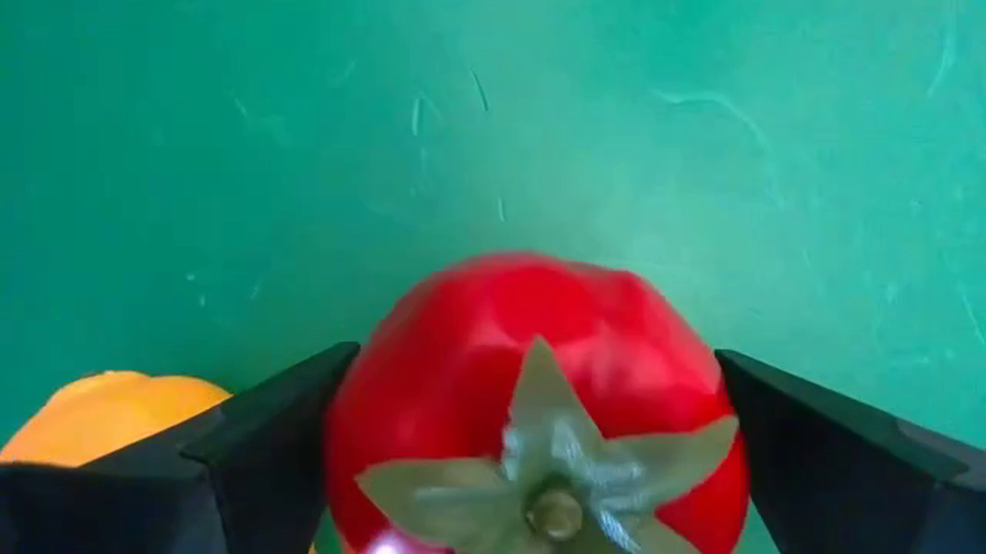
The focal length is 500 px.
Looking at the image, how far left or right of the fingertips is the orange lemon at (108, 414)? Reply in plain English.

In the left-right direction, the orange lemon at (108, 414) is displaced from the claw by 83 mm to the left.

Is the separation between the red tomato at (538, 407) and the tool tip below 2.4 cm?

no

